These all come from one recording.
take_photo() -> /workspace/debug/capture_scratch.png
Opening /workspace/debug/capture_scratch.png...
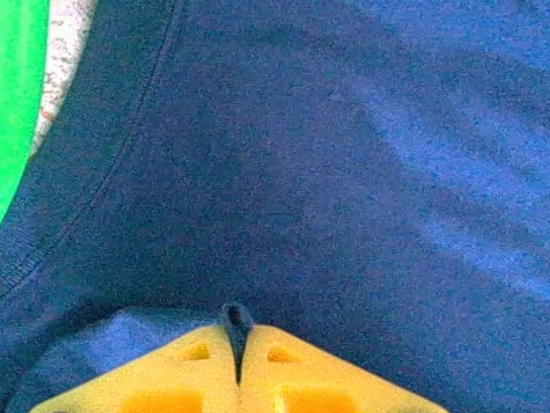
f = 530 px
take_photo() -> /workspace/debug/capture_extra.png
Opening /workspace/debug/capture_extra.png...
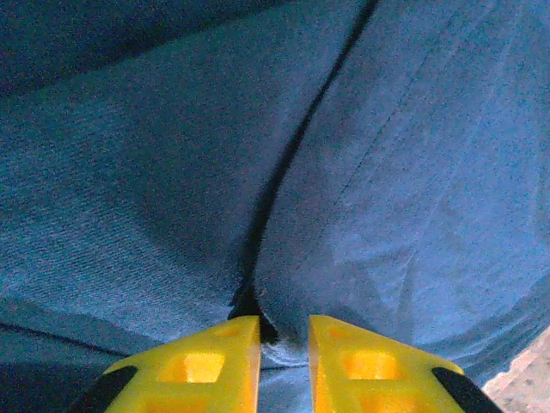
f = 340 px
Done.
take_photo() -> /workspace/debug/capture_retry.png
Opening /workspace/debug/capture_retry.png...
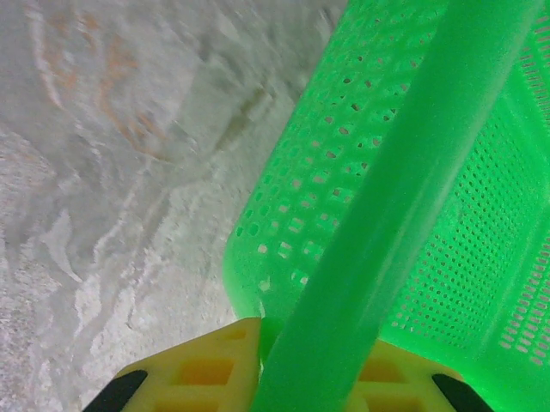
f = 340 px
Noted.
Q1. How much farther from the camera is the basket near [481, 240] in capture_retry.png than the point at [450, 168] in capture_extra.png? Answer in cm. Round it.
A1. 10 centimeters

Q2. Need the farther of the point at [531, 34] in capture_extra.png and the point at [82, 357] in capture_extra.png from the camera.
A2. the point at [531, 34] in capture_extra.png

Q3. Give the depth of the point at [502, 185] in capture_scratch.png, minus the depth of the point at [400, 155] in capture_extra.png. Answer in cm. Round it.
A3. 14 centimeters

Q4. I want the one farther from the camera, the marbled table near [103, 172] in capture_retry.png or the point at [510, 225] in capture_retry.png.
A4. the point at [510, 225] in capture_retry.png

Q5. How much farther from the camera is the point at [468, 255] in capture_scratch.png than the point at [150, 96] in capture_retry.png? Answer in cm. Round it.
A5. 8 centimeters

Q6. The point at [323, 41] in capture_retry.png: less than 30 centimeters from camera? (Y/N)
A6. Y

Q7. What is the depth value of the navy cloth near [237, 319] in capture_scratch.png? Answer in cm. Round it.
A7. 9 centimeters

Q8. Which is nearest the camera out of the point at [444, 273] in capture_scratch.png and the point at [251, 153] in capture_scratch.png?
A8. the point at [251, 153] in capture_scratch.png

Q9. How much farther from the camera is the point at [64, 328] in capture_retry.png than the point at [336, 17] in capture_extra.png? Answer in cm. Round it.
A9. 10 centimeters

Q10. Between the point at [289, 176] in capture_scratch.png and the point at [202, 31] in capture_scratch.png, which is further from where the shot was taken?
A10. the point at [289, 176] in capture_scratch.png

